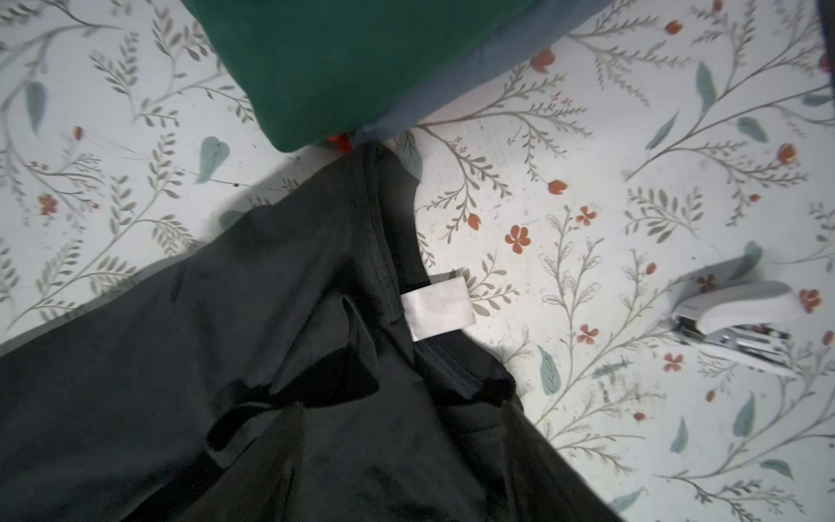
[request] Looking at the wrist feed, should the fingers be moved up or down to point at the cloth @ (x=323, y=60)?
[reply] up
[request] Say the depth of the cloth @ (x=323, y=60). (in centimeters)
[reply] 11.3cm
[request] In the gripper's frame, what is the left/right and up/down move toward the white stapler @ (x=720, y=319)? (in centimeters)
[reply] right by 19.2cm and down by 2.4cm
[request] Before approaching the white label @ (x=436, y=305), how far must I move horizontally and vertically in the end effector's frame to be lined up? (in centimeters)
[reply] right by 2.3cm and down by 2.6cm
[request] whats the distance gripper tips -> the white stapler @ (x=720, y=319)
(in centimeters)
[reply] 20.8cm
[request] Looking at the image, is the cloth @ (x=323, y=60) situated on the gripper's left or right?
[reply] left
